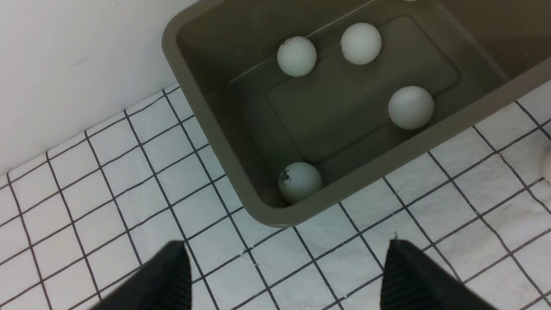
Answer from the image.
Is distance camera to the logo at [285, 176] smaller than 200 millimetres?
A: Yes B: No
B: No
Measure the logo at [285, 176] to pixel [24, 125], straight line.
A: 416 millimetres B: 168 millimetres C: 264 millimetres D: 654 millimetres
C: 264 millimetres
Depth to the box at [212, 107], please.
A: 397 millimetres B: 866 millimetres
A: 397 millimetres
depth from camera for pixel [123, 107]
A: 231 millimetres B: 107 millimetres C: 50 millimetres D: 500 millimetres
D: 500 millimetres
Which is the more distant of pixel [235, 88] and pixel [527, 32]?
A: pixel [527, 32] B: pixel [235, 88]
B: pixel [235, 88]
